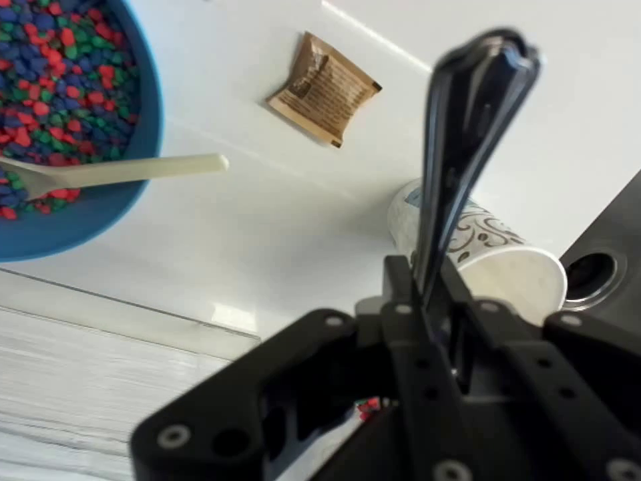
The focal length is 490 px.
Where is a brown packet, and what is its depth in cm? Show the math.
Pixel: (324, 90)
Endpoints: (296, 127), (345, 57)
Span in pixels = sqrt((345 - 296)**2 + (127 - 57)**2) = 85 px
Real span ~ 5.1 cm
Distance from the camera = focal length * real span / span in pixels = 490 * 5.1 / 85 = 29.4 cm
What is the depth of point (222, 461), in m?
0.086
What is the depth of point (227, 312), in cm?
39.7
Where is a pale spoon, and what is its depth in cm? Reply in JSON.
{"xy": [142, 170], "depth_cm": 23.9}
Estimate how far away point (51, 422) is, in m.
0.293
